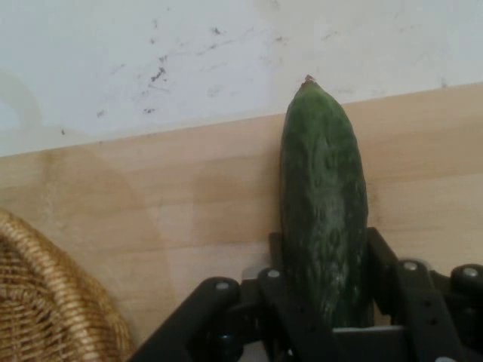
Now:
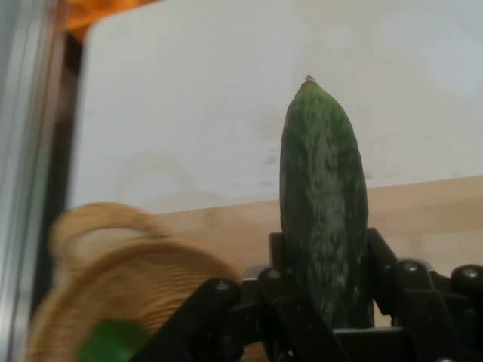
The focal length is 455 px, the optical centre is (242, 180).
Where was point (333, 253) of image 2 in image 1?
moved
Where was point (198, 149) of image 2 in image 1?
[47, 65]
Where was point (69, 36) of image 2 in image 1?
out of view
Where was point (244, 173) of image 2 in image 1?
[114, 98]
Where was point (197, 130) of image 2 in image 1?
[47, 36]
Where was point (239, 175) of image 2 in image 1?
[105, 102]
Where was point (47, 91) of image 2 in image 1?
out of view
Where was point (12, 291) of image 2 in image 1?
out of view
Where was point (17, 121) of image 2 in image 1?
out of view
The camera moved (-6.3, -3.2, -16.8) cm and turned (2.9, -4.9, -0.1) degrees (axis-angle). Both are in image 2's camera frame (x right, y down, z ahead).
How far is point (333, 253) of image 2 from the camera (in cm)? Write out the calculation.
In image 1: it moved, so can't triangulate
Depth ≈ 15.6 cm
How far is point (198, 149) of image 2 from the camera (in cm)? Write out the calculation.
In image 1: (47, 65)
Lens distortion: small
Corrected for the turn = (47, 65) rotated by (-2.9, 4.9, 0.1) degrees = (94, 92)
Disparity in x = 94 - 198 = -104 px
Pixels from centre = 94 - 242 = -148 px
Depth = (focal length × move right - pixels from centre × move ahead) / disparity = (455 × (-6.3) - (-148) × (-16.8)) / (-104) = (-2866.5 - 2486.4) / (-104) = -5352.9 / (-104) = 51.5 cm
